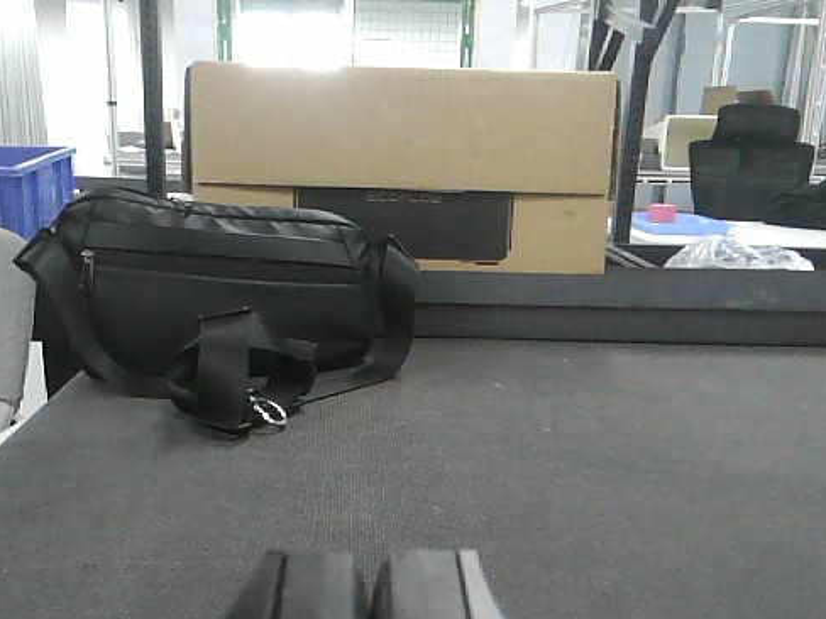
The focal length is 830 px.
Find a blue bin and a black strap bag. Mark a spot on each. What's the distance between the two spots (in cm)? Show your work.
Blue bin: at (11, 186), depth ≈ 144.1 cm
Black strap bag: at (232, 283), depth ≈ 76.3 cm
Offset across the image ≈ 53.2 cm
Depth offset = 144.1 − 76.3 = 67.8 cm
Straight-line distance = √(offset across the image² + depth offset²) = √(53.2² + 67.8²) = 86.2 cm
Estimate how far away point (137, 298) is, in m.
0.755
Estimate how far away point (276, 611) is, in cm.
9.1
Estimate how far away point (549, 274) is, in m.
0.903
